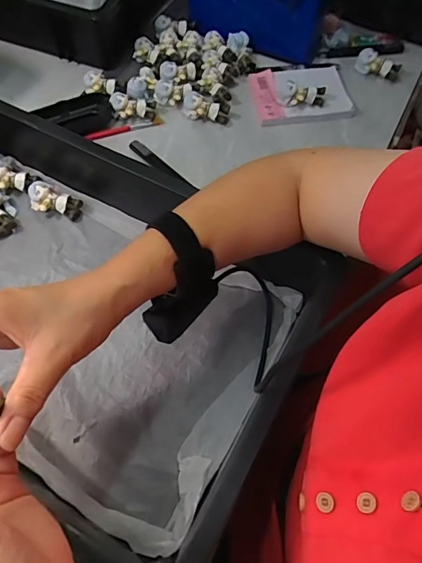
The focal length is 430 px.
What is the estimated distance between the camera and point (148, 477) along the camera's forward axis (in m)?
0.364

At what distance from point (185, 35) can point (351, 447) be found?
571mm

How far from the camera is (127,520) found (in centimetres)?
32.7

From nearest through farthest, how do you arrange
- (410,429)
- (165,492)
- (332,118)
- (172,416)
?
(410,429)
(165,492)
(172,416)
(332,118)

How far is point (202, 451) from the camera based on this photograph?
374mm

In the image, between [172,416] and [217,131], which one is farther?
[217,131]

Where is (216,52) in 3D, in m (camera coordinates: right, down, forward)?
(0.007, -0.309, 0.585)

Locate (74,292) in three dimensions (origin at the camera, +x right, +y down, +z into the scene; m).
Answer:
(-0.090, 0.007, 0.281)

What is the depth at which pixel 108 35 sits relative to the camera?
573mm

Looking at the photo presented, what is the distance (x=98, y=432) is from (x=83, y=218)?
0.248 meters

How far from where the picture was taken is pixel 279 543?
375 mm

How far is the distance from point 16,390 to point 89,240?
0.277 meters

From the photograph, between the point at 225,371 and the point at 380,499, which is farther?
the point at 225,371

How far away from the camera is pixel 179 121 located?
0.571 meters

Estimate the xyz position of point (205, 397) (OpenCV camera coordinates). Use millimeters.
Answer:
(-5, 110, 407)

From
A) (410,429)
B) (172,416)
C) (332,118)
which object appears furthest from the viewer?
(332,118)

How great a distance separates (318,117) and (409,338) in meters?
0.399

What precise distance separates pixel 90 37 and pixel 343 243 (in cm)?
45.2

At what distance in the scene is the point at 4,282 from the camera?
1.482 feet

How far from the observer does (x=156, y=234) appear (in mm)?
332

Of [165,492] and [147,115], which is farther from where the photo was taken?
[147,115]

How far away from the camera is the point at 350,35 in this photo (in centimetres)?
58.6

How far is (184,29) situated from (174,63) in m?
0.069
